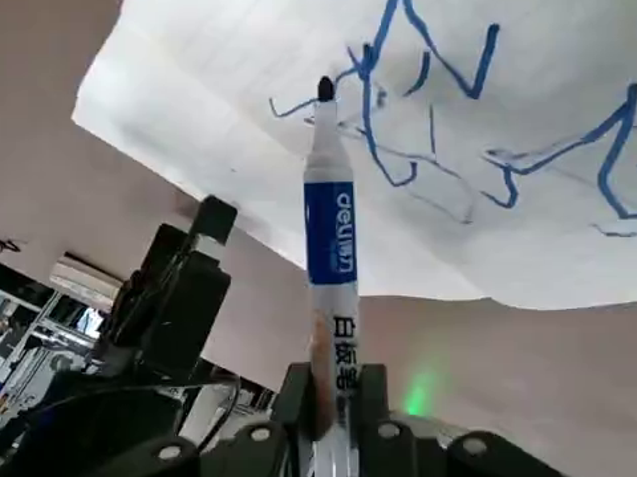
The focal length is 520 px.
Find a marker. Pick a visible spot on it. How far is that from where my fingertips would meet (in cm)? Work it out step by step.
Where the fingertips would meet: pixel (341, 384), depth ≈ 15.6 cm
Marker: pixel (328, 176), depth ≈ 12.9 cm
Ahead = object depth - fingertip depth = 12.9 - 15.6 = -2.7 cm
Right of the fingertips ≈ -0.2 cm
Down from the fingertips ≈ -6.2 cm
Straight-line distance = sqrt(ahead^2 + right^2 + down^2) = sqrt((-2.7)^2 + (-0.2)^2 + (-6.2)^2) = 6.8 cm
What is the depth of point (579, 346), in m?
0.299
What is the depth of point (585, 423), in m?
0.437
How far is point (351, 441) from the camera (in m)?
0.136
